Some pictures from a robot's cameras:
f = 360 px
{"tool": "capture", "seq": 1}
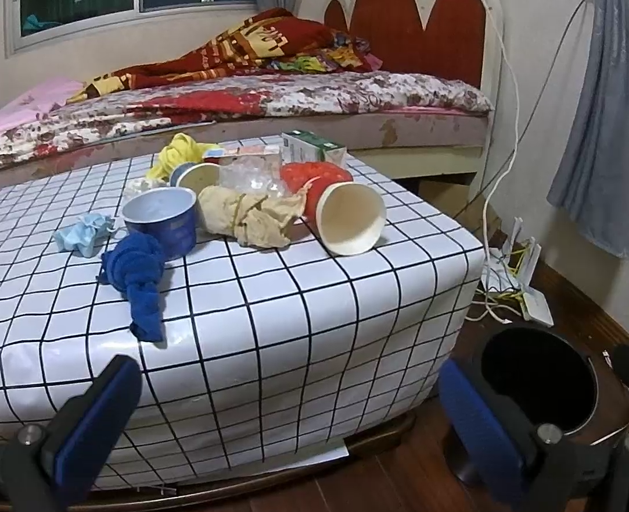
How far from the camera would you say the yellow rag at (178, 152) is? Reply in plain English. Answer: It's roughly 497 mm from the lens.
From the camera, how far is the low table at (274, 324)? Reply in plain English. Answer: The depth is 278 mm.
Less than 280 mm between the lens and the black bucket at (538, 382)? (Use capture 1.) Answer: no
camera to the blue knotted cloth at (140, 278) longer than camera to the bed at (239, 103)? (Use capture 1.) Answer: no
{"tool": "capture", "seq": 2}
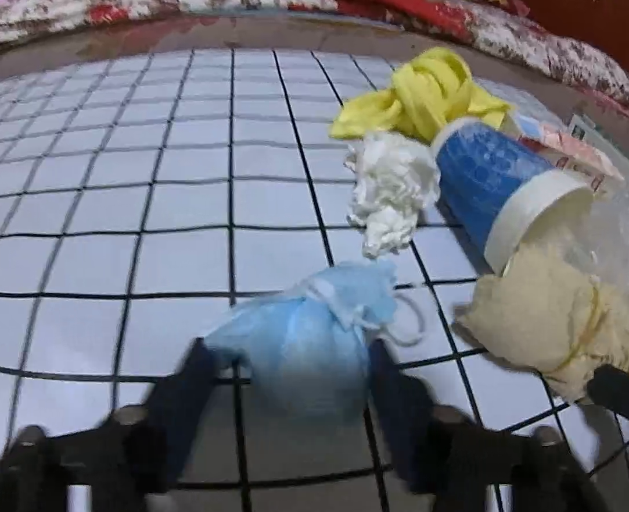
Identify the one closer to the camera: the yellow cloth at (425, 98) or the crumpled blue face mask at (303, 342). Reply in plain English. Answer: The nearer one is the crumpled blue face mask.
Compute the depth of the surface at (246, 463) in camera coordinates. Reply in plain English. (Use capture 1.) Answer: It's about 400 mm away.
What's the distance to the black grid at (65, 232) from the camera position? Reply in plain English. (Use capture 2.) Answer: Close to 148 mm.
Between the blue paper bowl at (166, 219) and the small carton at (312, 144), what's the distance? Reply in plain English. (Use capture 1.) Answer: The distance is about 256 mm.
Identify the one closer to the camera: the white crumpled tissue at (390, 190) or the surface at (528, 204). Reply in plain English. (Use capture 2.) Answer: It looks like the surface at (528, 204) is nearer.
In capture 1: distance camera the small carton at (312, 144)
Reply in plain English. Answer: The depth is 484 mm.
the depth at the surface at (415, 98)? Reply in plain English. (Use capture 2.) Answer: Its depth is about 222 mm.
